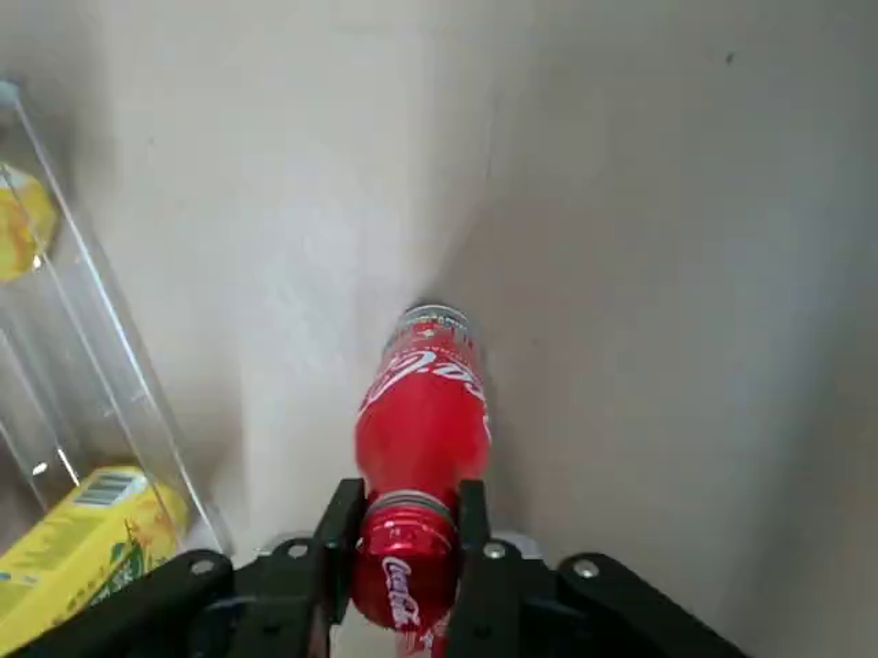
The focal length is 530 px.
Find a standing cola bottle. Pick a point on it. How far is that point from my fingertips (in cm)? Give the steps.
Where the fingertips would meet: at (413, 509), depth ≈ 15.6 cm
Standing cola bottle: at (419, 413), depth ≈ 18.2 cm
Forward = object depth - fingertip depth = 18.2 - 15.6 = 2.6 cm
Right of the fingertips ≈ 0.1 cm
Down from the fingertips ≈ -2.5 cm
Straight-line distance = sqrt(forward^2 + right^2 + down^2) = sqrt(2.6^2 + 0.1^2 + (-2.5)^2) = 3.6 cm
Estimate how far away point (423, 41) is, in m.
0.26
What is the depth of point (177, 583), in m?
0.10
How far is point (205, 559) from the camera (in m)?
0.11
